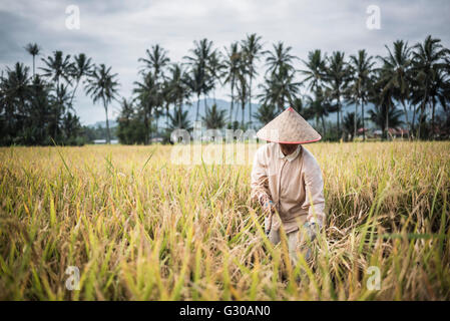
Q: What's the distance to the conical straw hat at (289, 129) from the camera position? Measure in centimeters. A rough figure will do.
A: 178 centimeters
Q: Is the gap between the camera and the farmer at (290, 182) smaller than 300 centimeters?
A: Yes
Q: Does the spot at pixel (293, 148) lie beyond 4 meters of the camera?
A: No
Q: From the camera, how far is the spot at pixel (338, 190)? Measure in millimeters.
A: 2284 millimeters
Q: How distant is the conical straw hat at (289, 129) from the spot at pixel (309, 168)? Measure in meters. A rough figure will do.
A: 0.30 meters
